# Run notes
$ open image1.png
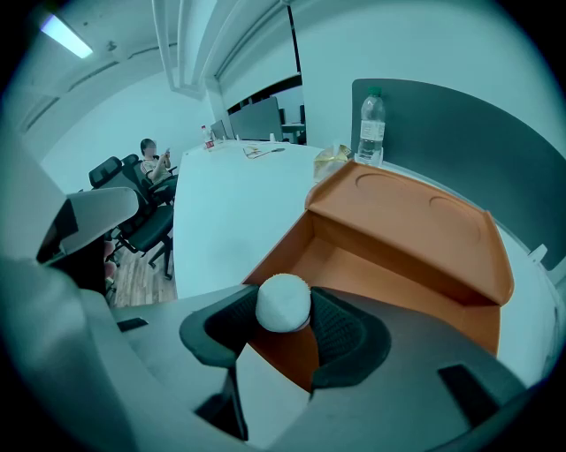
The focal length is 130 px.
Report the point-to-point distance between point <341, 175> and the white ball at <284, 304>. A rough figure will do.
About 0.18m apart.

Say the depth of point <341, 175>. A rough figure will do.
Roughly 0.19m from the viewpoint.

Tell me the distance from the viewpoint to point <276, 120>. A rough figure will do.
I'd say 0.64m.

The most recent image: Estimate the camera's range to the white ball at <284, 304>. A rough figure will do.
The camera is 0.09m from the white ball at <284, 304>.

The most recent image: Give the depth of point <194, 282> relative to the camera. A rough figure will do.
Somewhere near 0.17m.

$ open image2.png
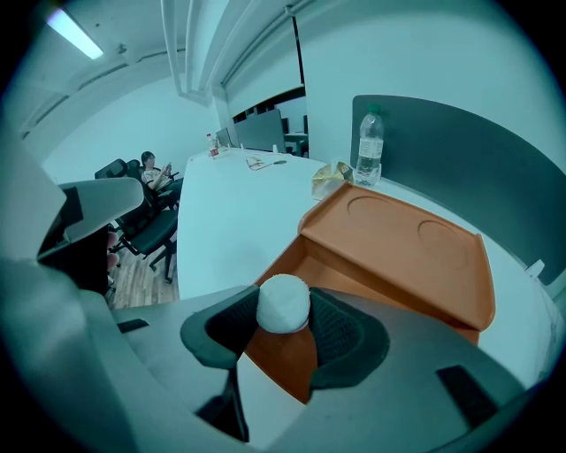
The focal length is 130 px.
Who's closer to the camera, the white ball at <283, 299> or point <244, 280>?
The white ball at <283, 299>, it seems.

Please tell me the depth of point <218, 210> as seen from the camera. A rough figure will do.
0.38m or so.

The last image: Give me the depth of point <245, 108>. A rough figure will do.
I'd estimate 1.34m.

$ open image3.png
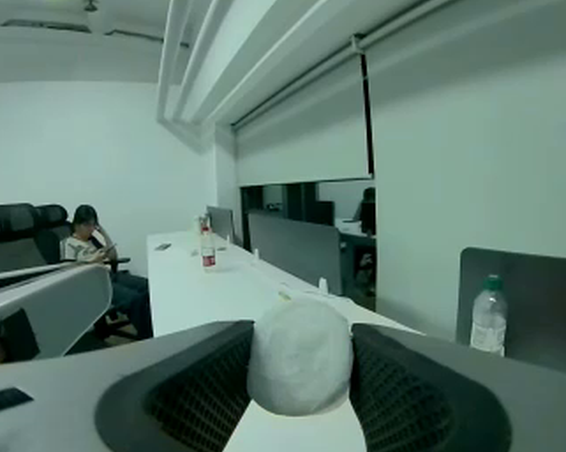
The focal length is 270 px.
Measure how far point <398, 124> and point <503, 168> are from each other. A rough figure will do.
My estimate is 0.43m.

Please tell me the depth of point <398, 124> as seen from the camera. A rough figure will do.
That's 0.91m.

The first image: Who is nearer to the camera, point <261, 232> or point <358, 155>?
I'd say point <261, 232>.

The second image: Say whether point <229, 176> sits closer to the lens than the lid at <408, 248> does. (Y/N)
N

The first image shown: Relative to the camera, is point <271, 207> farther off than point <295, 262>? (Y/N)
Y

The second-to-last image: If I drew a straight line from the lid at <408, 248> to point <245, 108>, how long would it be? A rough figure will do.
I'd say 2.00m.

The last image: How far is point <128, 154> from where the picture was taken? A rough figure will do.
The depth is 2.79m.

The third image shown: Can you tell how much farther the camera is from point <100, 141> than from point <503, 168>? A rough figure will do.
Just about 2.03m.

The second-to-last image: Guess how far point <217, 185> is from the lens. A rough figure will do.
Somewhere near 0.55m.

